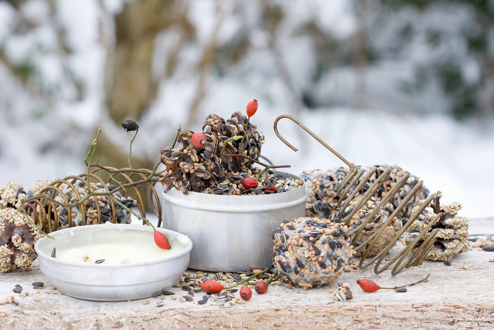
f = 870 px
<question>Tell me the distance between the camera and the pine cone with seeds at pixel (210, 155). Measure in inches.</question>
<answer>30.3 inches.</answer>
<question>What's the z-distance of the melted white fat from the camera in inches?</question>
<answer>29.6 inches.</answer>
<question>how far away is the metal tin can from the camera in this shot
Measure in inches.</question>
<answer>30.5 inches.</answer>
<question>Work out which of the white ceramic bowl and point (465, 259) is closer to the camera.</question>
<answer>The white ceramic bowl.</answer>
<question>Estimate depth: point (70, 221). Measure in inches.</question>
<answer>31.9 inches.</answer>
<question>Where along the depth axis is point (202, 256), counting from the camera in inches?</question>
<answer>31.1 inches.</answer>
